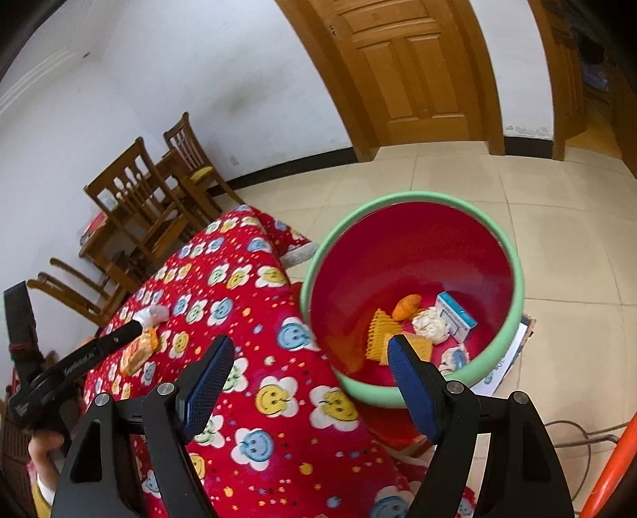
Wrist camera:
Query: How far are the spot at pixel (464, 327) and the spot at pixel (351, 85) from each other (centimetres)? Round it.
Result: About 157 centimetres, straight-line.
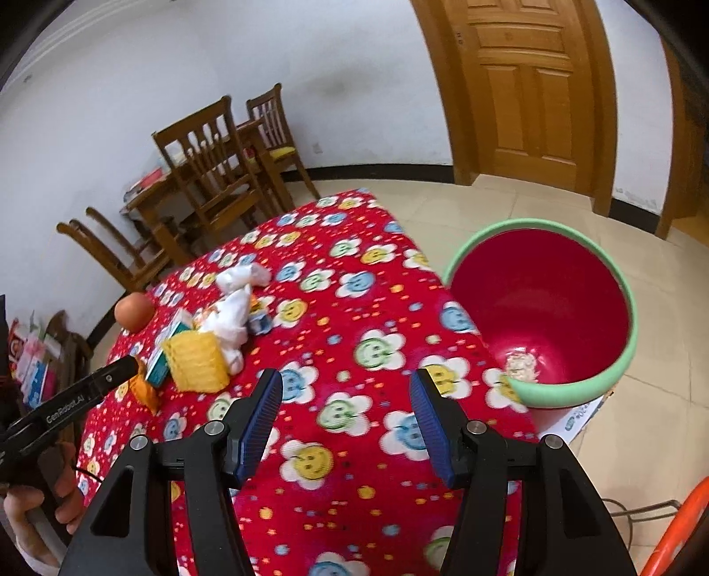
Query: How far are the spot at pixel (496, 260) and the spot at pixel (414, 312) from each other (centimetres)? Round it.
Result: About 19 centimetres, straight-line.
